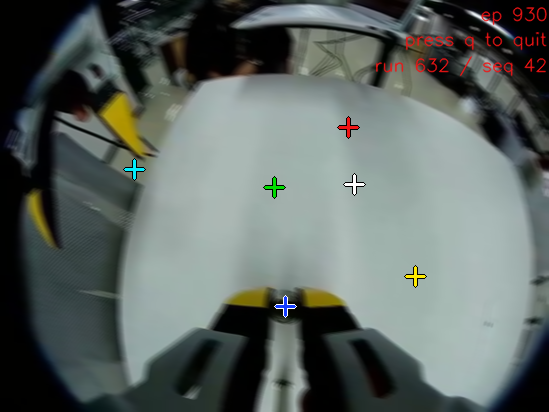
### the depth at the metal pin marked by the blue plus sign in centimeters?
9.7 centimetres.

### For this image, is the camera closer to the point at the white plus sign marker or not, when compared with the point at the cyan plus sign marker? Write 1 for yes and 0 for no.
1

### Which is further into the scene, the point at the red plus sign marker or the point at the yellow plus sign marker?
The point at the red plus sign marker.

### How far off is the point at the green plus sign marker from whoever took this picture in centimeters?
19.4 centimetres.

